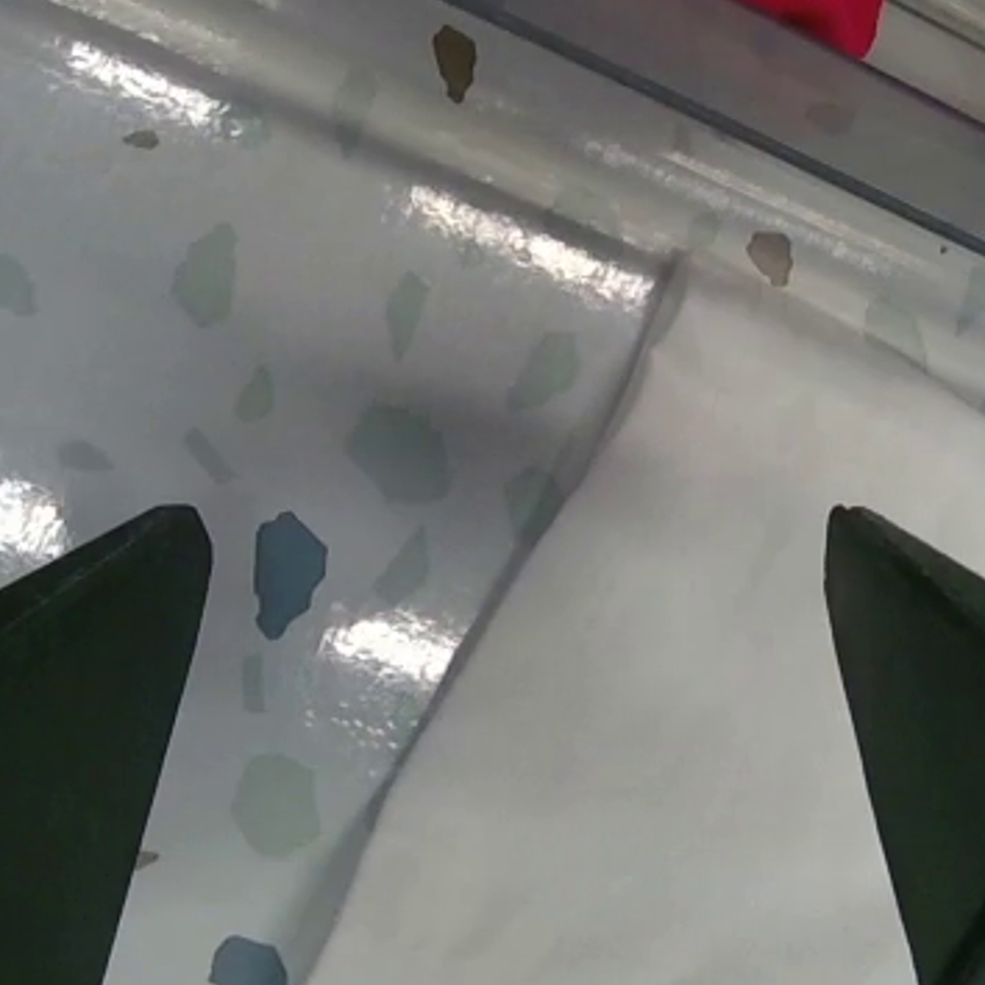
Which side would I find the cloth near (624, 822) on relative to my fingers, left or right?
Answer:
right
